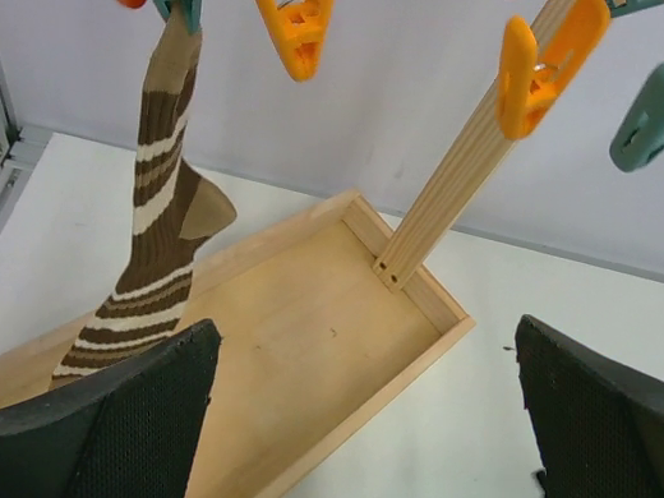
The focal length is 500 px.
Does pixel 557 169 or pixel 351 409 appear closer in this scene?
pixel 351 409

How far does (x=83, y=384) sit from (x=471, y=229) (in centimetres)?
74.0

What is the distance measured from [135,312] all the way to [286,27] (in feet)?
0.80

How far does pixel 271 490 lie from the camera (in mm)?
425

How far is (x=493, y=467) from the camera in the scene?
55.2 cm

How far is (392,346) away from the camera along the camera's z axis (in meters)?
0.60

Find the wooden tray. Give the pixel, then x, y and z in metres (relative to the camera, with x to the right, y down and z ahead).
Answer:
(324, 341), at (-0.007, 0.106, 0.573)

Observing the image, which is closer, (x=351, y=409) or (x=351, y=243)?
(x=351, y=409)

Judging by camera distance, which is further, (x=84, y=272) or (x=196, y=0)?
(x=84, y=272)

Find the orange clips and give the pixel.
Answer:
(291, 14)

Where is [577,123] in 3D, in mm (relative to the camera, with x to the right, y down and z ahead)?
(309, -158, 610)

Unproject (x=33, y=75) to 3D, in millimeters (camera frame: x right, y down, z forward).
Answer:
(-334, -194, 588)

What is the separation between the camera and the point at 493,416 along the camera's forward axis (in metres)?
0.59

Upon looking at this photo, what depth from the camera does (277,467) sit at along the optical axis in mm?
481

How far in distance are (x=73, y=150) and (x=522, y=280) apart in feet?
2.07

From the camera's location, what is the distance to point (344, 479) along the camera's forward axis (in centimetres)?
49.9

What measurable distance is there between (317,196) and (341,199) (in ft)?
0.27

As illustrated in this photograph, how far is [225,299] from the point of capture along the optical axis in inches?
22.33

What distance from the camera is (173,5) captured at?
0.19m
